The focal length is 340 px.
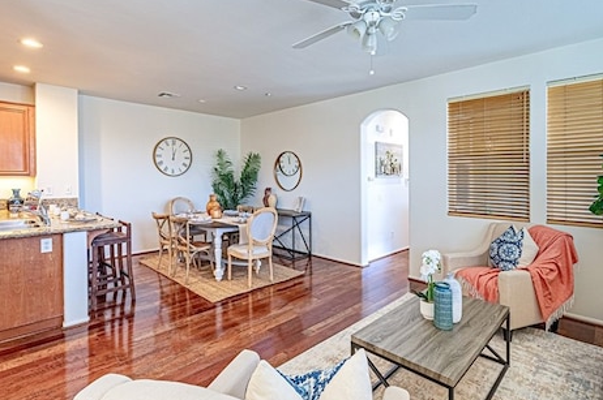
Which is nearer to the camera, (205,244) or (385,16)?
(385,16)

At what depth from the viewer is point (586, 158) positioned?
339 centimetres

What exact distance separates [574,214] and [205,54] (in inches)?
157

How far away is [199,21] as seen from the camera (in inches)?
106

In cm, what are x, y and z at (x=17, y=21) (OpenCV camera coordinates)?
(-227, -142, 259)

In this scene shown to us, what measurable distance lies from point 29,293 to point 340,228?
4046mm

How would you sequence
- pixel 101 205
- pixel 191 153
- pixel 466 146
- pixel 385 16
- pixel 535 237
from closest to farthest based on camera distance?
pixel 385 16 → pixel 535 237 → pixel 466 146 → pixel 101 205 → pixel 191 153

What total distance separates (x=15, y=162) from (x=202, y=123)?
312 centimetres

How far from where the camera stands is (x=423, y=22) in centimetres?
279

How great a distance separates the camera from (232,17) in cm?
264

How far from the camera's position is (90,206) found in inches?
203

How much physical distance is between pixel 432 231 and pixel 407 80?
6.43 ft

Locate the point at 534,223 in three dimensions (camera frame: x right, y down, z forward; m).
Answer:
(2.41, 0.25, 3.68)

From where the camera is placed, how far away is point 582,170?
3419mm

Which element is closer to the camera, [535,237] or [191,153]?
[535,237]

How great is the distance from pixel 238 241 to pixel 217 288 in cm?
130

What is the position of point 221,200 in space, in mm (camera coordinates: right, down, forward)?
(-1596, 8, 6552)

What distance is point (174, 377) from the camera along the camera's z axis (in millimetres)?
2251

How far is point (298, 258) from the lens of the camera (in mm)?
5817

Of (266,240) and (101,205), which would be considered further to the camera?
(101,205)

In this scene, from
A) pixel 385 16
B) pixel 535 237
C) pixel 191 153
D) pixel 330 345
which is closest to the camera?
pixel 385 16

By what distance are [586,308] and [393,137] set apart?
3.62 metres

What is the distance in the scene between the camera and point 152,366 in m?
2.37
